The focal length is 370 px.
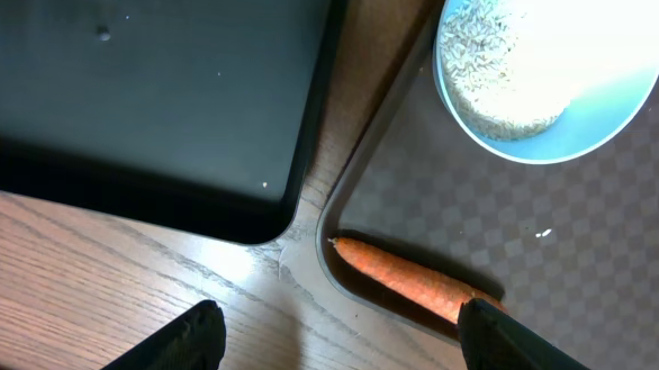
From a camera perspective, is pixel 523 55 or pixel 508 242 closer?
pixel 523 55

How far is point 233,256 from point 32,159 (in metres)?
0.137

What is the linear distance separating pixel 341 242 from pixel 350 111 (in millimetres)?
84

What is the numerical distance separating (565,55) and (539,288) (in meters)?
0.159

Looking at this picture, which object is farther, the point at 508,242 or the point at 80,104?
the point at 508,242

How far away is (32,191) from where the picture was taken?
0.217 metres

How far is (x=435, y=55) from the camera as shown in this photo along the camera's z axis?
197mm

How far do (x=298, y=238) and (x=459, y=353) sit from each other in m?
0.152

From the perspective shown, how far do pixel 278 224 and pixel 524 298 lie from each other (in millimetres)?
187

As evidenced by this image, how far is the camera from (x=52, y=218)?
240mm

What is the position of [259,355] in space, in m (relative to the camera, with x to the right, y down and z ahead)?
(-0.051, 0.125, 0.266)

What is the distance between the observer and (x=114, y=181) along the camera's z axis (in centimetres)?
23.3

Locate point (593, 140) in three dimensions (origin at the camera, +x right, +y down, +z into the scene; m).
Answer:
(0.144, -0.025, 0.194)

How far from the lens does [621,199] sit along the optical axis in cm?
24.7

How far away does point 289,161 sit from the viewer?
233 millimetres

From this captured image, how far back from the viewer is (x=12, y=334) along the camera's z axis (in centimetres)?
25.6

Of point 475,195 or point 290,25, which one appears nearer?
point 290,25

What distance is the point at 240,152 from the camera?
0.231m

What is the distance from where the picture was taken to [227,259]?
250 millimetres

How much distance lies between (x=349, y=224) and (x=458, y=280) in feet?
0.291

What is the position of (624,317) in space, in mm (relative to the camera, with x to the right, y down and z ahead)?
(223, 100, 266)

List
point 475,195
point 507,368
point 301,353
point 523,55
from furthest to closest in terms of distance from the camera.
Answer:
point 301,353 > point 475,195 > point 523,55 > point 507,368

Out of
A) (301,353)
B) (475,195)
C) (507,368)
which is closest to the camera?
(507,368)
